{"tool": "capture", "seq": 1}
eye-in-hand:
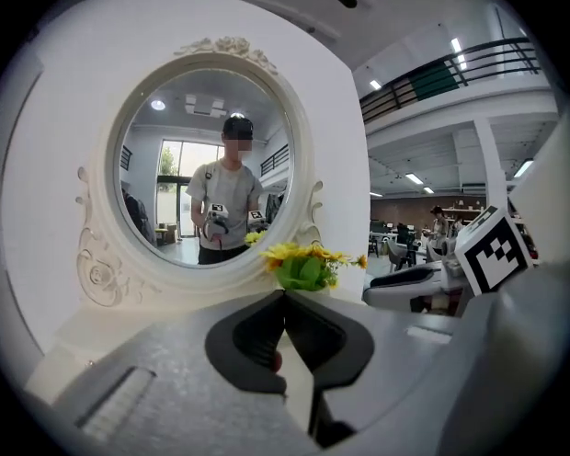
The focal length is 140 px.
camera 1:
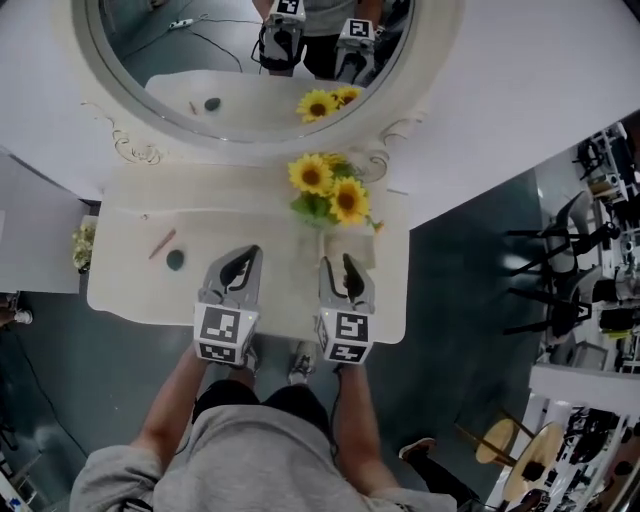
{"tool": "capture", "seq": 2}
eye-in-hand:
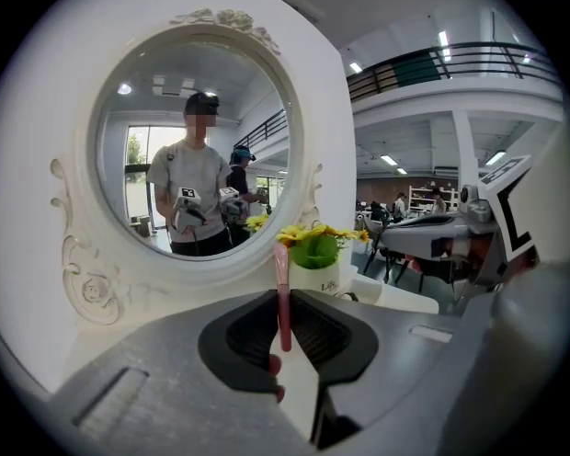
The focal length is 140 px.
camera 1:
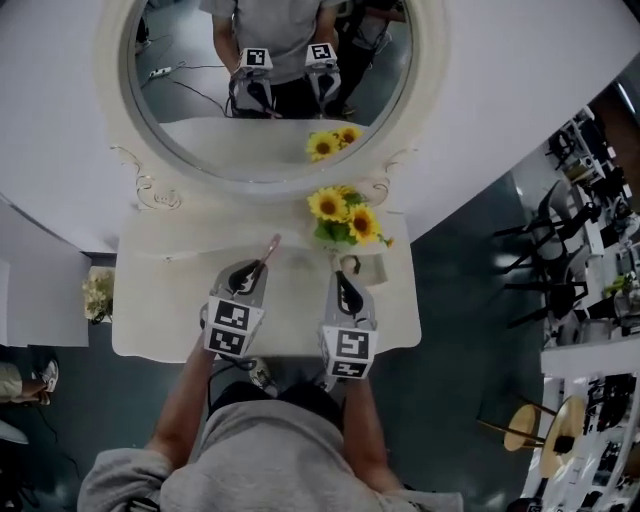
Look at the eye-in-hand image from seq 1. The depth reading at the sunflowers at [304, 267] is twenty-five centimetres.
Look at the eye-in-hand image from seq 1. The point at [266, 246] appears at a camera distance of thirty-three centimetres.
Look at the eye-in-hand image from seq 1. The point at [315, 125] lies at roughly thirty-eight centimetres from the camera.
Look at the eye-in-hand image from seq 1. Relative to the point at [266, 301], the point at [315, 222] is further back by thirty-one centimetres.
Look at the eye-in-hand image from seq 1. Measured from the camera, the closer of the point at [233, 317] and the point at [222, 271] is the point at [233, 317].
